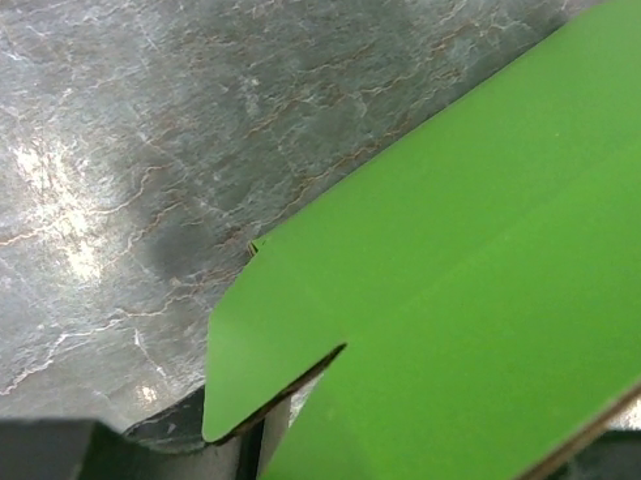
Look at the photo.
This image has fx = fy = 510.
The distance from the camera to point (33, 111) is 13.1 centimetres.
The estimated distance from point (9, 428) to point (38, 136) is 11.7 centimetres.
Between point (161, 312) and point (20, 84), the nearer to the camera turns out to be point (20, 84).
Given point (9, 428) and point (468, 72), the farther one from the lens is point (468, 72).
The Euclidean distance from point (468, 72) to point (20, 84) measures 12.4 centimetres.
The distance from the camera to point (38, 136) is 13.2 centimetres.
The camera sees point (136, 55) at a depth of 13.4 centimetres.
